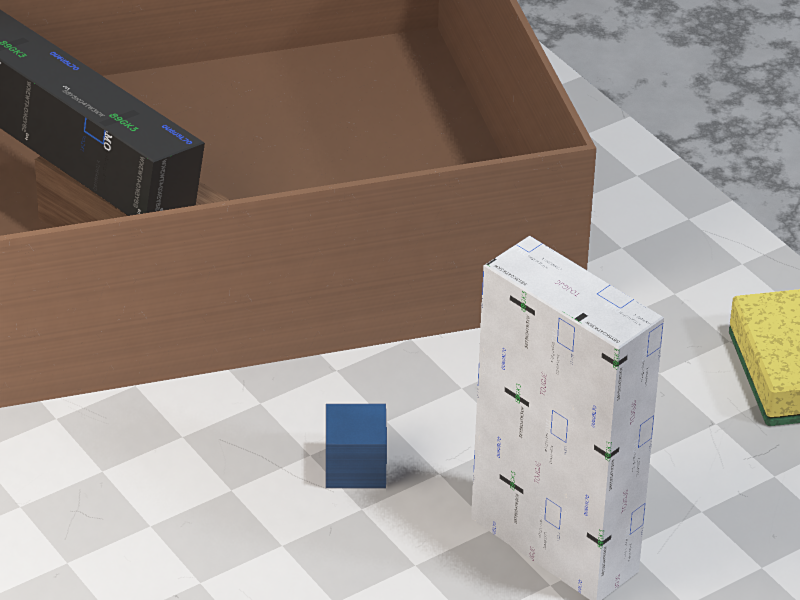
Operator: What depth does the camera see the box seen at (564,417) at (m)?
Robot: 1.58 m
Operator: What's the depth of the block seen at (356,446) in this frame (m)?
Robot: 1.68 m
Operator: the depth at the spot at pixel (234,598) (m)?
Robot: 1.63 m
